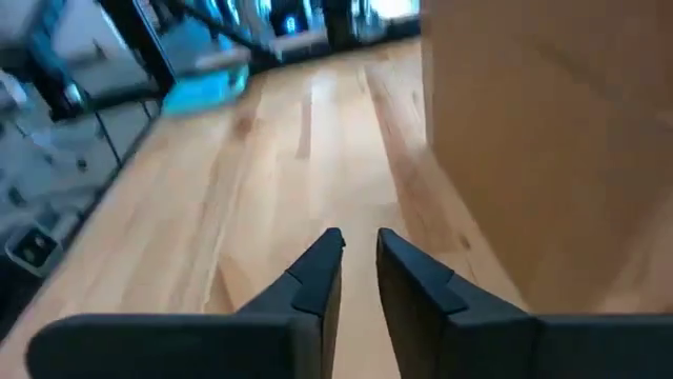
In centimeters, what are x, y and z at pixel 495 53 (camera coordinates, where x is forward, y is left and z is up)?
(20.2, -9.5, 8.2)

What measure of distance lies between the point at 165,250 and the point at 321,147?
21.9cm

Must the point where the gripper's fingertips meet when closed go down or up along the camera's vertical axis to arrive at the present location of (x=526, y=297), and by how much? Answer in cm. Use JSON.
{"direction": "down", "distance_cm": 5.4}

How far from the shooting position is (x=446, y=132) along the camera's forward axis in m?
0.318

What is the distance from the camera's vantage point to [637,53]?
0.382 ft

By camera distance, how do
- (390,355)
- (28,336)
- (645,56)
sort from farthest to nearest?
(28,336) → (390,355) → (645,56)

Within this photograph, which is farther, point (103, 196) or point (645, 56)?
point (103, 196)

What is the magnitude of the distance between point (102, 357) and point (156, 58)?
76.3 cm

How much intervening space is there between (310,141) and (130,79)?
1.598 ft

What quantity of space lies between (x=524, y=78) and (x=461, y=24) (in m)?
0.081

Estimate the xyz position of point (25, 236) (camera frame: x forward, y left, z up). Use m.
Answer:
(0.363, 0.334, -0.049)

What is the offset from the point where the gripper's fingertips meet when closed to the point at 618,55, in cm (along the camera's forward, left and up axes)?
(1.4, -9.3, 6.8)

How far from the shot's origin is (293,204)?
1.215ft

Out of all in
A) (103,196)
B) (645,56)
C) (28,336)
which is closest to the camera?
(645,56)

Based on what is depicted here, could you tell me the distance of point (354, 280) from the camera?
0.276m

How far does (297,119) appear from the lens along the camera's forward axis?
517 mm

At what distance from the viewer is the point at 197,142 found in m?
0.535

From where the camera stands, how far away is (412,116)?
449 mm

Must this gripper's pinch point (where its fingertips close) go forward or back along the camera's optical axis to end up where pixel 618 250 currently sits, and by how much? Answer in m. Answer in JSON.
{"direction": "forward", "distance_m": 0.043}

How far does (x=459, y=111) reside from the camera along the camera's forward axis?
0.913ft

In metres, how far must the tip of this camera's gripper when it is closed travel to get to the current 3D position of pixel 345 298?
0.170

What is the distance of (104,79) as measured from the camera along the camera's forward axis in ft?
2.321

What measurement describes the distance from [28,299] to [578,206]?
1.596ft

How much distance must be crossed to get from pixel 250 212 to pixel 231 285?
0.098 meters

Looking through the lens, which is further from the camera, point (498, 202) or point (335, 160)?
point (335, 160)

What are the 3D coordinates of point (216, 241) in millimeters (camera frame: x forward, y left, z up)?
(358, 126, -53)

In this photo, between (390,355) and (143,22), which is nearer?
(390,355)
